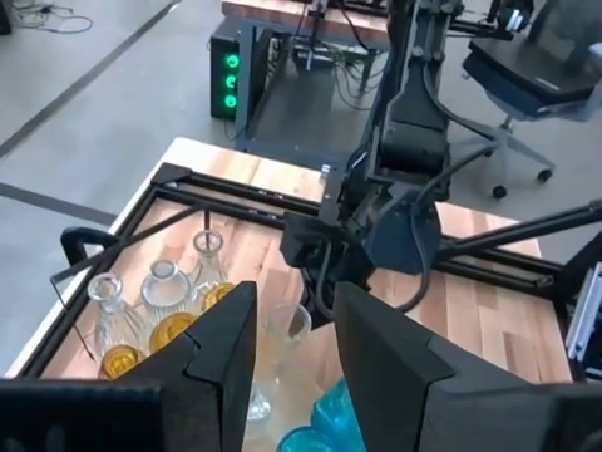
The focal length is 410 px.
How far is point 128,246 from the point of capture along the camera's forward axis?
2.175 feet

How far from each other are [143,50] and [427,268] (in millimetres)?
3130

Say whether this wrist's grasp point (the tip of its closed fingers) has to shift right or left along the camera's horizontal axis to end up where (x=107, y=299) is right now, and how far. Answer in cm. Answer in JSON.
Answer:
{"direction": "left", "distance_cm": 19.9}

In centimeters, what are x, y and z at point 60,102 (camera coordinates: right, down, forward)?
(-145.2, -74.9, 232.6)

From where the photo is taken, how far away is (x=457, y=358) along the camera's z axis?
2.70 inches

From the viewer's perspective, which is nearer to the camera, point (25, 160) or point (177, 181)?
point (177, 181)

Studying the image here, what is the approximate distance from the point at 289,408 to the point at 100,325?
0.24 meters

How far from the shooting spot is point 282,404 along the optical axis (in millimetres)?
493

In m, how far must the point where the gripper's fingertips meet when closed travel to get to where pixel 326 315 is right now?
0.35

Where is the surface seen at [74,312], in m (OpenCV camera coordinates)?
(-0.329, 0.125, 0.560)

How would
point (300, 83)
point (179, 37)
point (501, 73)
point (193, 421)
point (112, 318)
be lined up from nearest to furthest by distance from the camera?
point (193, 421)
point (112, 318)
point (501, 73)
point (300, 83)
point (179, 37)

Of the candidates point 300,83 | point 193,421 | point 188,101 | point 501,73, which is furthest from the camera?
point 300,83

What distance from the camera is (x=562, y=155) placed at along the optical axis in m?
2.75

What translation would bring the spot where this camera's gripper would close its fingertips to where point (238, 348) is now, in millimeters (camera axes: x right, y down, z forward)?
(-11, 1, -41)

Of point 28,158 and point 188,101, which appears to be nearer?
point 28,158

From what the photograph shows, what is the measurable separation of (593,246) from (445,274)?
21.3cm

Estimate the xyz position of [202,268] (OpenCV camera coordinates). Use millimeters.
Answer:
(-126, 53, 507)

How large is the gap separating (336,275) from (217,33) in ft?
6.73

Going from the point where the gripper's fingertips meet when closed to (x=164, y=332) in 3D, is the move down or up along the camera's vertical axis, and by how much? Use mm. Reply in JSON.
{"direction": "down", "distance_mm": 94}

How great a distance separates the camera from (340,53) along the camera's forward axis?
2.70 meters

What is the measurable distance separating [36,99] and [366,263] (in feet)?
8.62

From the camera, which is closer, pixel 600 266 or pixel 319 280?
pixel 319 280

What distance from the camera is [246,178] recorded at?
0.82m

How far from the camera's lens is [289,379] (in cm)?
51.4

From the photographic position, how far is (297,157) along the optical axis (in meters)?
2.19

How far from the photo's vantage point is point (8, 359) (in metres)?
1.29

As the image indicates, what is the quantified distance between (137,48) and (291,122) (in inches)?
56.53
